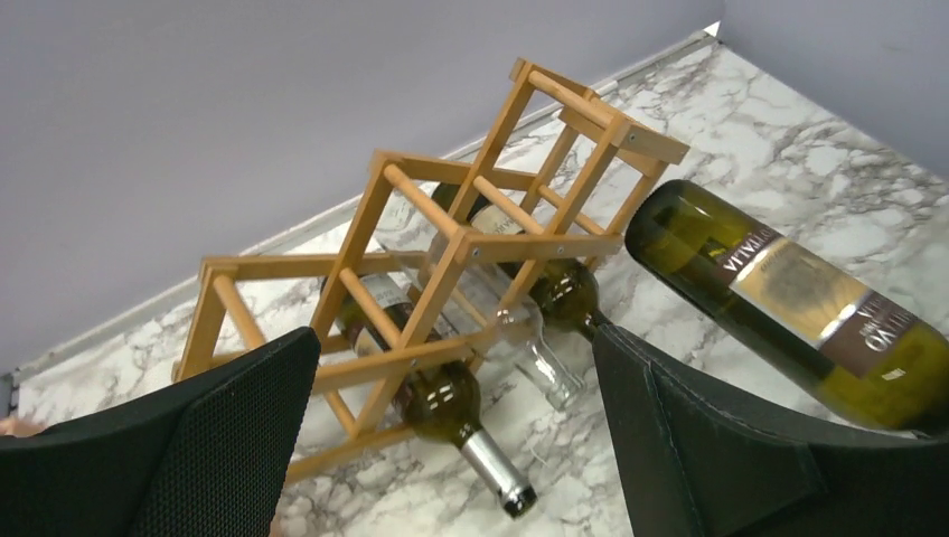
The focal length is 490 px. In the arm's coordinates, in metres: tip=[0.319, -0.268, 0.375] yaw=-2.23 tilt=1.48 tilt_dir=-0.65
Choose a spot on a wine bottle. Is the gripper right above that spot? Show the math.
Wine bottle: pixel (832, 332)
Where the gripper would land: (522, 498)
Gap right in the image ≈ 0.196 m
Gap up in the image ≈ 0.062 m
Image right, in the arm's axes = (cos(yaw), sin(yaw)) = (cos(-2.23), sin(-2.23)) = (-0.612, -0.790)
Image up, in the arm's axes = (-sin(yaw), cos(yaw)) = (0.790, -0.612)
Move = gap right × image right + gap up × image up = 0.196 × (-0.612, -0.790) + 0.062 × (0.790, -0.612) = (-0.071, -0.193) m
Goal = tip + move = (0.319, -0.268) + (-0.071, -0.193) = (0.248, -0.461) m
Distance to move = √((-0.071)² + (-0.193)²) = 0.206 m
Lined up (within 0.02 m)? 0.206 ≥ 0.02, so no
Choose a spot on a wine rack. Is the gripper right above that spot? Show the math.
Wine rack: pixel (627, 140)
Where the gripper would land: (522, 498)
Gap right in the image ≈ 0.104 m
Gap up in the image ≈ 0.221 m
Image right, in the arm's axes = (cos(yaw), sin(yaw)) = (cos(-2.23), sin(-2.23)) = (-0.612, -0.790)
Image up, in the arm's axes = (-sin(yaw), cos(yaw)) = (0.790, -0.612)
Move = gap right × image right + gap up × image up = 0.104 × (-0.612, -0.790) + 0.221 × (0.790, -0.612) = (0.111, -0.217) m
Goal = tip + move = (0.319, -0.268) + (0.111, -0.217) = (0.430, -0.485) m
Distance to move = √(0.111² + (-0.217)²) = 0.244 m
Lined up (within 0.02 m)? 0.244 ≥ 0.02, so no
